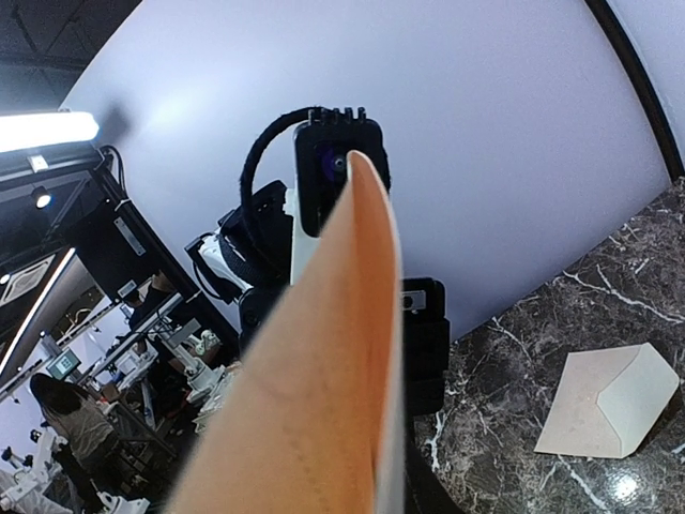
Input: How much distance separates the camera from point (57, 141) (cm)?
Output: 50.4 centimetres.
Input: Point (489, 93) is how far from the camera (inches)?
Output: 21.8 inches.
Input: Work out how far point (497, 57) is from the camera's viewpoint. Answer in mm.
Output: 530 millimetres.
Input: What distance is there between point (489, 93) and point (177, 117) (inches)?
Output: 22.7 inches.
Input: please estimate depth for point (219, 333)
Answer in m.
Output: 0.753 metres.
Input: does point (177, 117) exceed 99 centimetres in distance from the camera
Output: No.
